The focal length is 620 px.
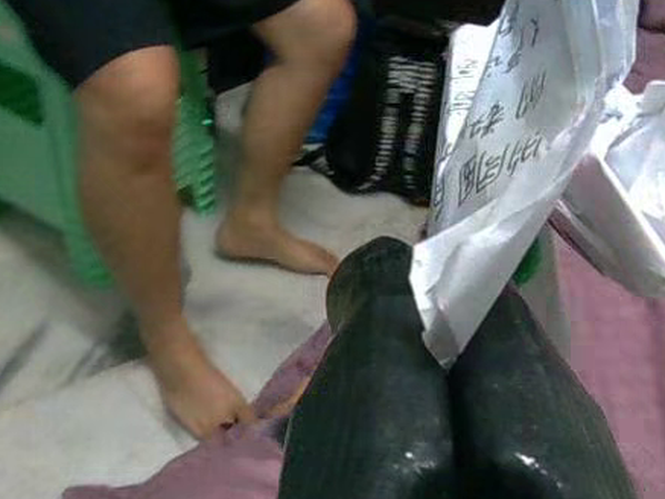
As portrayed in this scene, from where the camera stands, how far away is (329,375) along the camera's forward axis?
62mm

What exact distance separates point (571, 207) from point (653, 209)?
1.1 cm

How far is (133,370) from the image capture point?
0.97 meters

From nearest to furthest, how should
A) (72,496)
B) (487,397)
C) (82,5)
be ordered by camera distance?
(487,397) < (82,5) < (72,496)

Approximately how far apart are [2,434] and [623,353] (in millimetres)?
809

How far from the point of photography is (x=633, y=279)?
82mm

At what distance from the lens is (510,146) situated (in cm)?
7.2

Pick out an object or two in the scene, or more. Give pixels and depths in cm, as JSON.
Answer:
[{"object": "crumpled white paper", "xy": [560, 110], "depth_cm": 6.5}]

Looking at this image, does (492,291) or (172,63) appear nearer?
(492,291)

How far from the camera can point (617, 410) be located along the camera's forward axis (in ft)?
1.51

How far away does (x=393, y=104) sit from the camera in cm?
116.5

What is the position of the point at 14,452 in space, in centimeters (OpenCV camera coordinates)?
(-42.8, 27.5, 86.5)

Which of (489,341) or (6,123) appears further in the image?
(6,123)

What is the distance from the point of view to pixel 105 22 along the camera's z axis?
0.67 meters

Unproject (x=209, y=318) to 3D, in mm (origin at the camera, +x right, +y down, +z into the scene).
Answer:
(-206, 116, 1053)

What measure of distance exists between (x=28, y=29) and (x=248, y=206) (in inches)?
16.51

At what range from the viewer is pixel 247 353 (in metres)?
1.01
